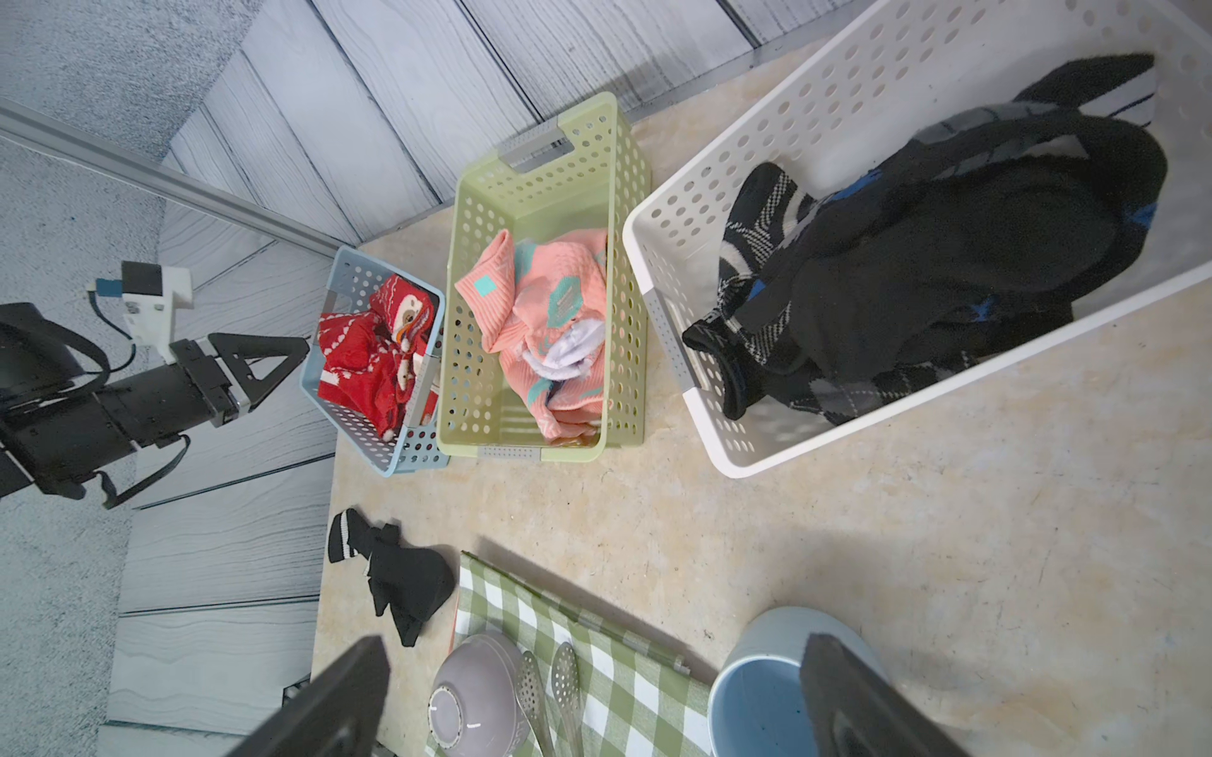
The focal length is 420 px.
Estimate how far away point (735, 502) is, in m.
0.345
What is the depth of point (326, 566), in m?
0.693
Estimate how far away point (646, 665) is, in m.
0.351
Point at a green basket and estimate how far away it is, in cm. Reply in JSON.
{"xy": [536, 190], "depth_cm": 47.7}
